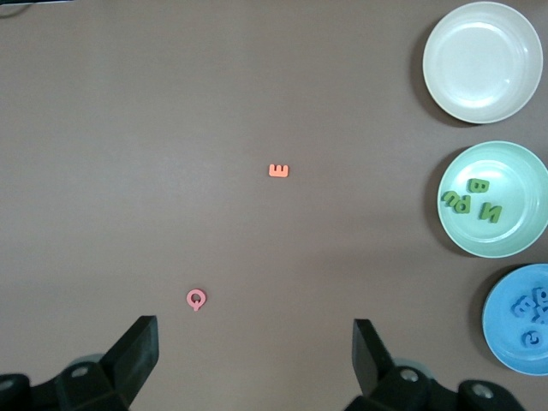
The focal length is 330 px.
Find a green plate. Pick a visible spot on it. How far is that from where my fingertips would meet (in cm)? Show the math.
Where the fingertips would meet: at (255, 334), depth ~ 16.4 cm
Green plate: at (493, 223), depth ~ 57.9 cm
Ahead = object depth - fingertip depth = 57.9 - 16.4 = 41.5 cm
Right of the fingertips ~ 39.2 cm
Down from the fingertips ~ -3.8 cm
Distance = sqrt(ahead**2 + right**2 + down**2) = sqrt(41.5**2 + 39.2**2 + (-3.8)**2) = 57.2 cm
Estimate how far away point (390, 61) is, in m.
0.570
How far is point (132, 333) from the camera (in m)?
0.130
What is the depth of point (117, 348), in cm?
11.9
